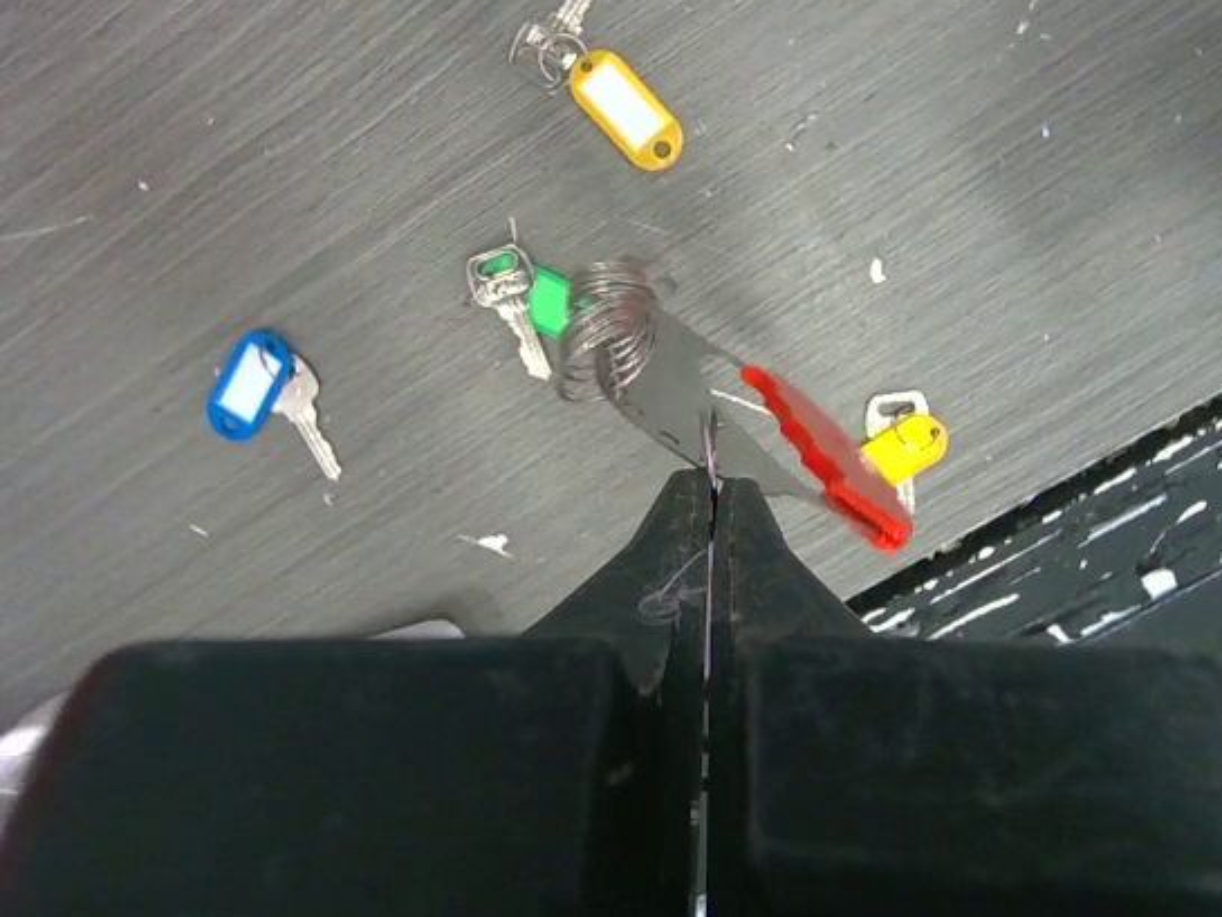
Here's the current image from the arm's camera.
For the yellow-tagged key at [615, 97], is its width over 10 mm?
Yes.
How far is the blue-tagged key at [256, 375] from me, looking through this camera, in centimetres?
33.7
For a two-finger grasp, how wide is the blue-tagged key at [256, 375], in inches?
0.8
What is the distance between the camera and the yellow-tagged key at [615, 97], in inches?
12.3
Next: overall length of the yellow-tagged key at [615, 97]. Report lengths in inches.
1.9
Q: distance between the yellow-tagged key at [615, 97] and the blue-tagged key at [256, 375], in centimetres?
17.4
